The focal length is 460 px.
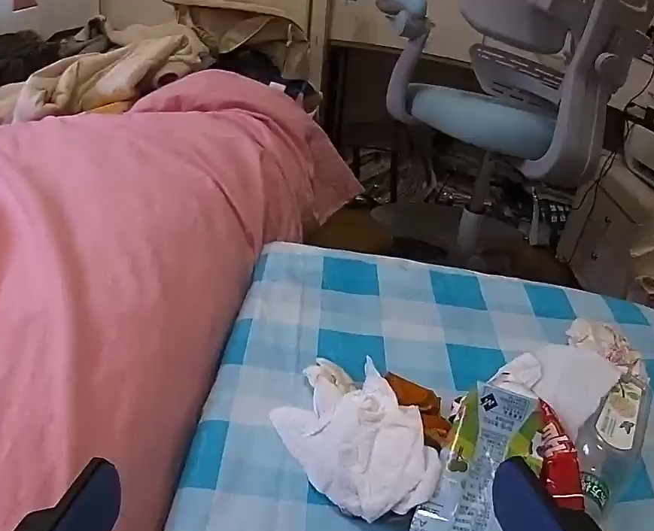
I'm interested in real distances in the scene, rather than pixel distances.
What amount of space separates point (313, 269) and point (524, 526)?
0.383 metres

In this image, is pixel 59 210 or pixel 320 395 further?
pixel 59 210

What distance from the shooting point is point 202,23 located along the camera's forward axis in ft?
3.322

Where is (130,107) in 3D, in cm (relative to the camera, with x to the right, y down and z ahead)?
(-32.7, -28.0, 71.0)

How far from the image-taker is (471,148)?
1.557 m

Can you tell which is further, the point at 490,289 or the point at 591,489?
the point at 490,289

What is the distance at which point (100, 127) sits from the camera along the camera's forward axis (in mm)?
580

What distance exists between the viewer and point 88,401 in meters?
0.242

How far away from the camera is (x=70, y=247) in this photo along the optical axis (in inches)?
14.07

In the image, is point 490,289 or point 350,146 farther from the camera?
point 350,146

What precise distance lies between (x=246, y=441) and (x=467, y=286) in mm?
290

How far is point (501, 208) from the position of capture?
1599 mm

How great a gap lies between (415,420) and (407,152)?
1.472 metres

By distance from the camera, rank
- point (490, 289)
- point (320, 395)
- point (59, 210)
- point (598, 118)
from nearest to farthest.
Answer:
1. point (320, 395)
2. point (59, 210)
3. point (490, 289)
4. point (598, 118)

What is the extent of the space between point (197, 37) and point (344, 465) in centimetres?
97.0

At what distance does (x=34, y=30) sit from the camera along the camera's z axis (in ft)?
3.590

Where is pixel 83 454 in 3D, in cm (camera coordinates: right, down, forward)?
(-13.4, 10.1, 21.4)

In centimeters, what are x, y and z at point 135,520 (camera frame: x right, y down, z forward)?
(-10.8, 14.0, 21.4)

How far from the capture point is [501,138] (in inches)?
27.84

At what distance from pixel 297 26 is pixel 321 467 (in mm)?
1026

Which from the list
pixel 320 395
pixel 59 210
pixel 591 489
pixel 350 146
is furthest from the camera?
pixel 350 146

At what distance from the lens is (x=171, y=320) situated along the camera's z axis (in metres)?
0.327

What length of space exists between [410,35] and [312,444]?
69.7cm
